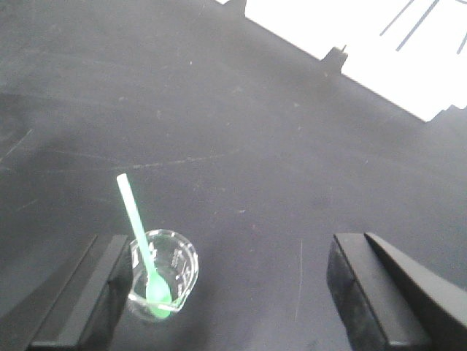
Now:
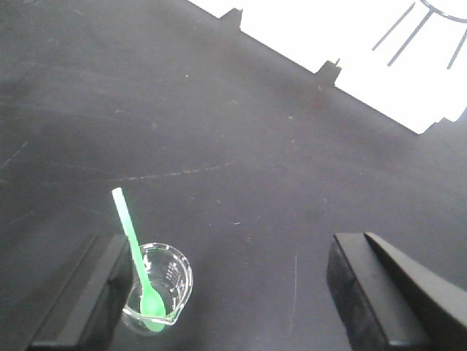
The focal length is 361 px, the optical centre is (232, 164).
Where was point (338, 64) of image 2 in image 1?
[344, 51]
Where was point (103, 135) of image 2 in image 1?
[107, 123]
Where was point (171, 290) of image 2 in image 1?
[177, 277]
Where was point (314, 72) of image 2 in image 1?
[320, 58]
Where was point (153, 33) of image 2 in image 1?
[157, 19]
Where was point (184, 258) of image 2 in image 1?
[189, 245]
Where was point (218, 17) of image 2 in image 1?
[222, 3]
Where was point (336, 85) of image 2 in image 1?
[342, 72]
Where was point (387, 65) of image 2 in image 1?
[396, 50]
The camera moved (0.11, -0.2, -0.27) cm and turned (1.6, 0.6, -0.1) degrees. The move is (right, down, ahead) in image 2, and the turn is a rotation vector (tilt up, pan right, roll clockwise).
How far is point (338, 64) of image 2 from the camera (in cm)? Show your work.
Same point in image 1: (344, 51)
Lens distortion: small
With the camera's turn undone = (344, 51) rotated by (-1.6, -0.6, 0.1) degrees = (339, 63)
Disparity in x = 339 − 338 = 1 px, too small to triangulate
Estimated depth ≈ 45.5 cm
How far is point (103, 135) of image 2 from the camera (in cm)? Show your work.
Same point in image 1: (107, 123)
Lens distortion: small
With the camera's turn undone = (107, 123) rotated by (-1.6, -0.6, 0.1) degrees = (103, 133)
Disparity in y = 133 − 135 = -2 px, too small to triangulate
Estimated depth ≈ 37.0 cm
